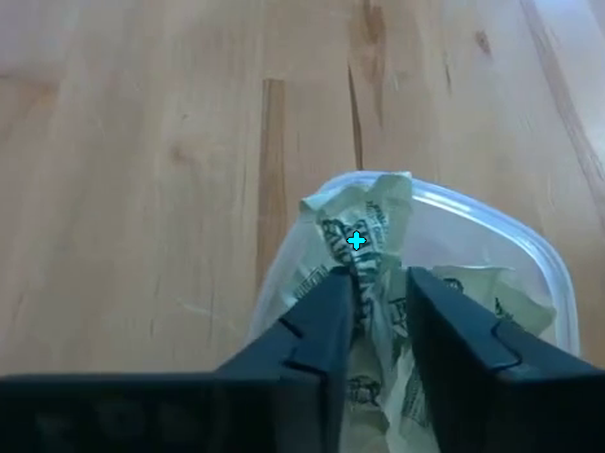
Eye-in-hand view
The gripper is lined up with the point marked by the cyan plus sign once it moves eight millimetres to the left and twelve millimetres up.
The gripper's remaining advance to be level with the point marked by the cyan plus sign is six millimetres.
